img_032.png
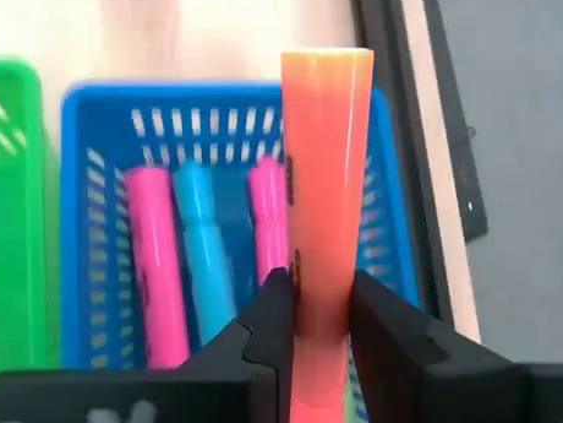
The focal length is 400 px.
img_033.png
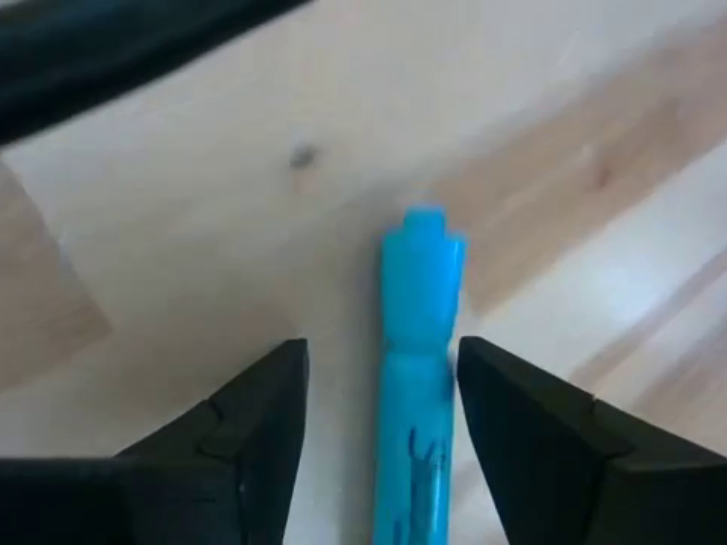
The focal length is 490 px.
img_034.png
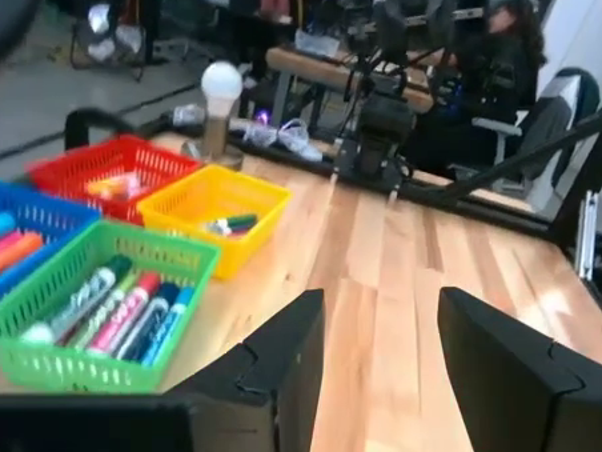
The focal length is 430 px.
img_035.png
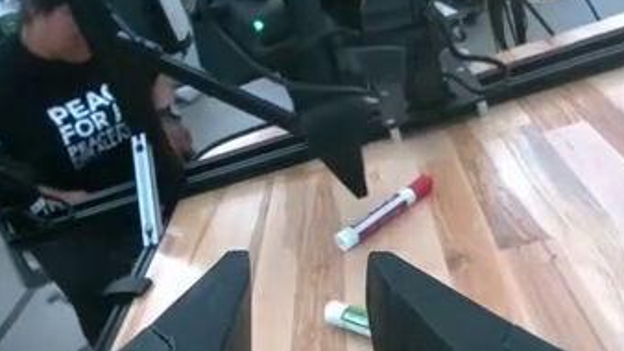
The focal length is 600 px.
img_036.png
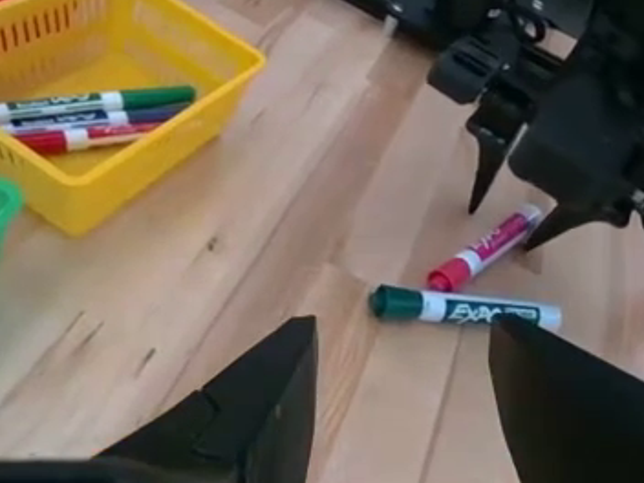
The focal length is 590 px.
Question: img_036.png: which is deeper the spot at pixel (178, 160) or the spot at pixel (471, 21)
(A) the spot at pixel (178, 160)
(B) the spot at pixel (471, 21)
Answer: B

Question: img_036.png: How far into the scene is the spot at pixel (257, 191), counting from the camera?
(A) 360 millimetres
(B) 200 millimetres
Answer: A

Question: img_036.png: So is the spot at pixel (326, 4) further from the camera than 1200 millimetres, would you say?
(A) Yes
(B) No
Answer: B

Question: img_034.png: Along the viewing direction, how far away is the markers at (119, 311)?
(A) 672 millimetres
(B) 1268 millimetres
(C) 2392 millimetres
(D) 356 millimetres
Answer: D

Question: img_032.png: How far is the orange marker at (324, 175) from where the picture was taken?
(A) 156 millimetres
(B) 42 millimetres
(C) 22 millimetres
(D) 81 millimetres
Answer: D

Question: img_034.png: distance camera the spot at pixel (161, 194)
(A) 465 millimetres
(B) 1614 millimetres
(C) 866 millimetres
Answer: A

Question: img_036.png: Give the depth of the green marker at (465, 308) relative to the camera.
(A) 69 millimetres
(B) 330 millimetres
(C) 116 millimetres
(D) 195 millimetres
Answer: B

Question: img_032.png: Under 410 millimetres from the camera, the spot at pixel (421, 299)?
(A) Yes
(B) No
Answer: A

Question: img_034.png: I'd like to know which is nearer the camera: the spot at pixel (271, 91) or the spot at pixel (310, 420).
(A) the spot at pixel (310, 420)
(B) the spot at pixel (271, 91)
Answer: A

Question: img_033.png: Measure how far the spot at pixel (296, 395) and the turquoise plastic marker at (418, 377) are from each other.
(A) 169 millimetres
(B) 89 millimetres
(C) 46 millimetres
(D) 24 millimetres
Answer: D

